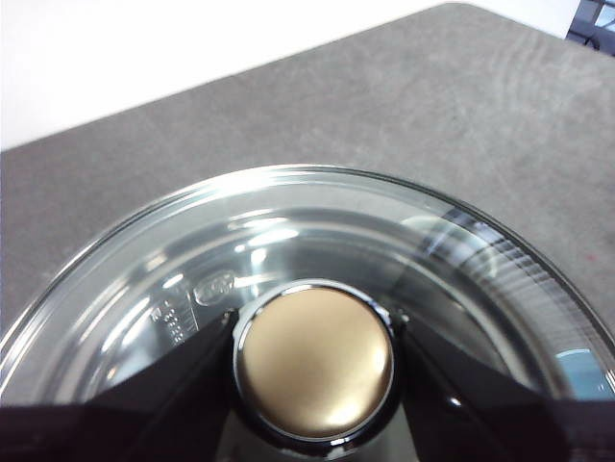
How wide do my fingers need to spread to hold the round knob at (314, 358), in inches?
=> 1.5 in
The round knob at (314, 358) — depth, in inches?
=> 4.1 in
